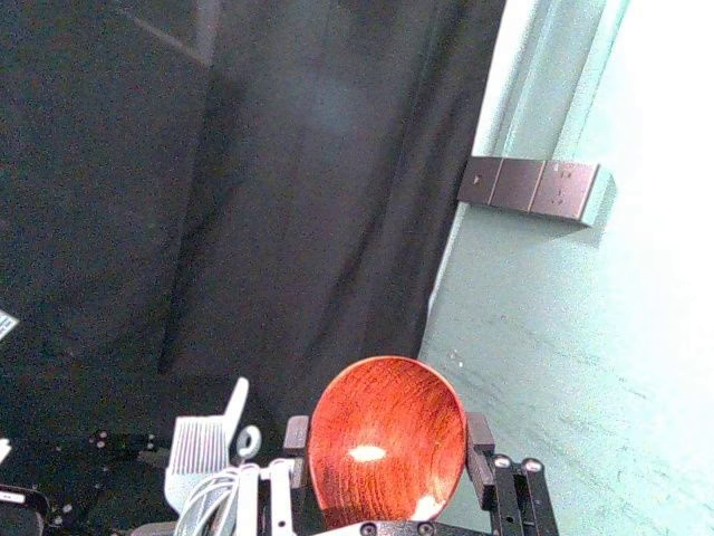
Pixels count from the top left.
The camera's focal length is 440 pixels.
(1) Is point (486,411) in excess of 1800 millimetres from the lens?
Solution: Nope.
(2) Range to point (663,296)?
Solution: 579 millimetres.
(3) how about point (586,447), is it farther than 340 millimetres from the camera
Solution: Yep.
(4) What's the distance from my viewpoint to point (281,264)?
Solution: 876 millimetres.
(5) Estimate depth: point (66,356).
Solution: 773 millimetres.
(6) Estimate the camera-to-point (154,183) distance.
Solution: 751 millimetres.
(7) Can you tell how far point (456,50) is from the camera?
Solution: 854 millimetres.
